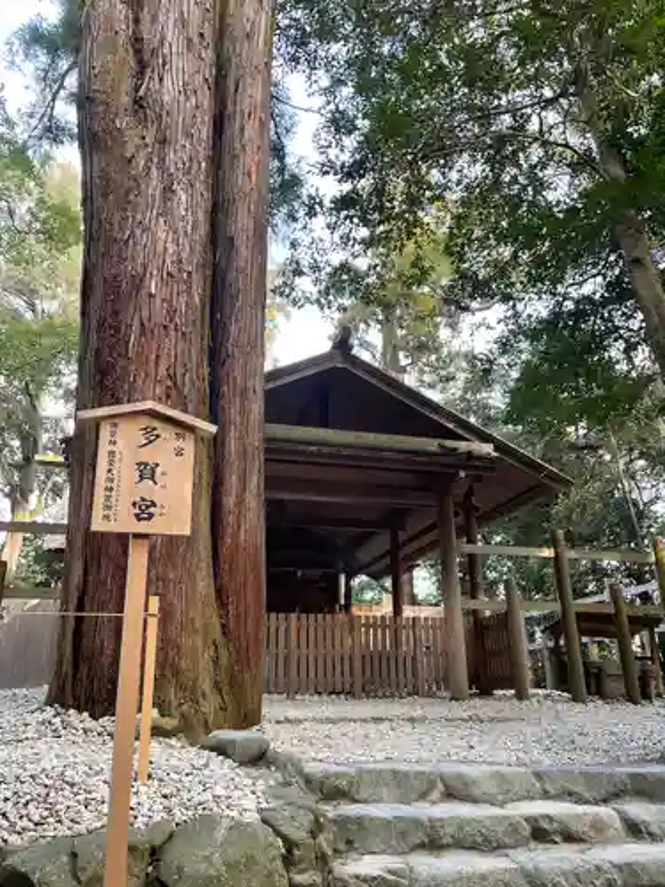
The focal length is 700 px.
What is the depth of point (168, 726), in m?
3.87
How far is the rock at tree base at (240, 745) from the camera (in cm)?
367.4
